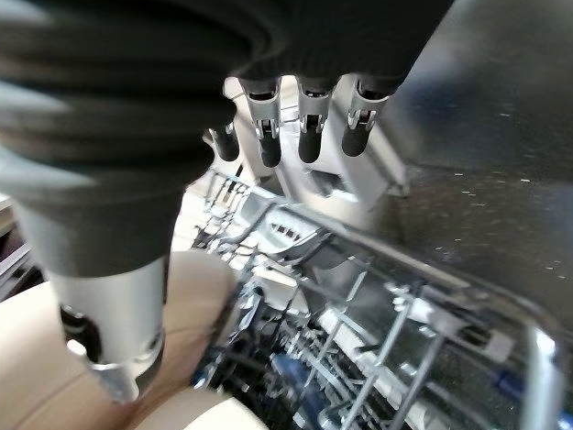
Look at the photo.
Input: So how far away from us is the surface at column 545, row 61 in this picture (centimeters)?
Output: Roughly 14.4cm.
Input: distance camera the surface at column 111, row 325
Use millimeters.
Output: That's 64mm.
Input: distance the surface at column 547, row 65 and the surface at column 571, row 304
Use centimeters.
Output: Close to 17.5cm.
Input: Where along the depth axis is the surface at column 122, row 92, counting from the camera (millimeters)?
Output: Looks like 44mm.
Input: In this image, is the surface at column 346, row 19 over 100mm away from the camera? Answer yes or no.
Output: No.
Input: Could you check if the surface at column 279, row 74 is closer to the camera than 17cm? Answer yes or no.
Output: Yes.
